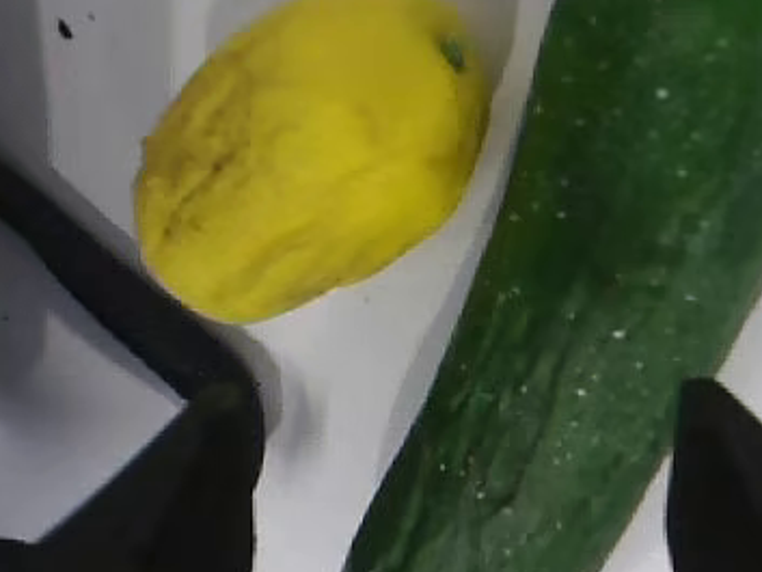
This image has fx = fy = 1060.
- Viewing this image upside down (turned, not mirrored), which side of the lemon near [316, 150] is the cucumber near [704, 24] on, left or right?
A. right
B. left
- B
- Suppose a gust pushed the lemon near [316, 150] leftward in the camera's view. Would that bring it nearer to the cucumber near [704, 24] side to side?
A. yes
B. no
- B
